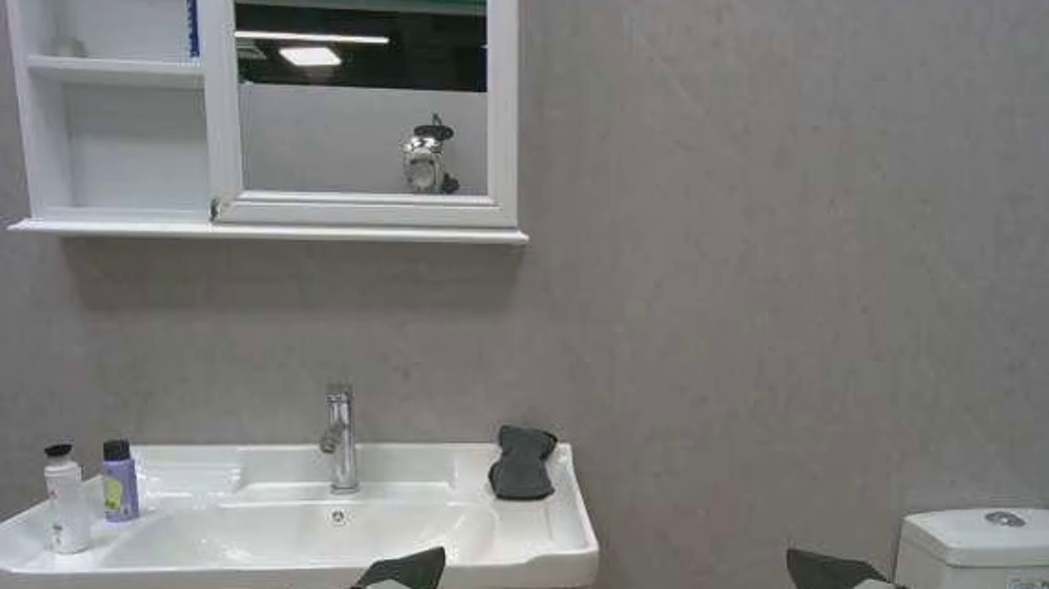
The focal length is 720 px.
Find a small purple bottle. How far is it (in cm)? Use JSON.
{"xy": [120, 480], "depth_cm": 107.7}
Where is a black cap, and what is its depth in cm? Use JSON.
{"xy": [60, 451], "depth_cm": 93.5}
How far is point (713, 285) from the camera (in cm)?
131.4
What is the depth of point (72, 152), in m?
1.17
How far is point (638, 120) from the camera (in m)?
1.24
